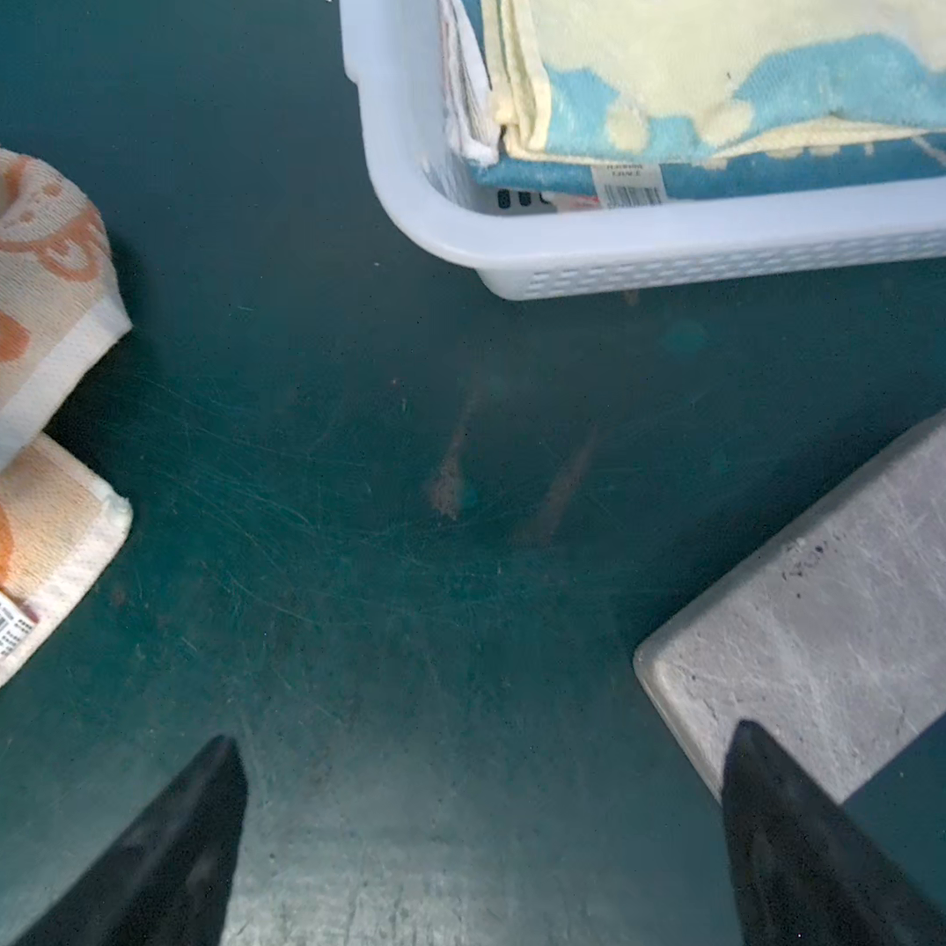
Please give the three-axis offset from the jaws to the white basket at <801, 233>. -> Right: 10.2 cm, then up: 5.7 cm, then forward: 11.5 cm
Which side would I find the grey block at <873, 598> on relative to my fingers, left or right? -> Right
